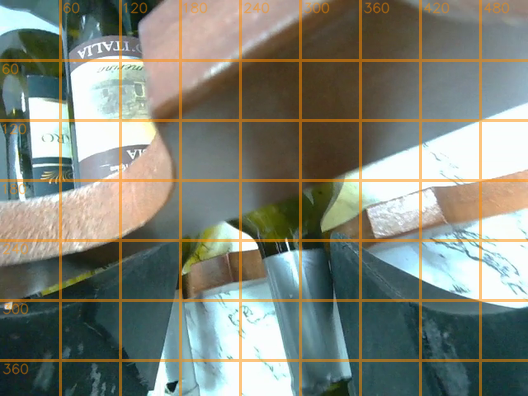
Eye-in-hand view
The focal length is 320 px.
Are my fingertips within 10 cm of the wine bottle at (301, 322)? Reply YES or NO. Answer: YES
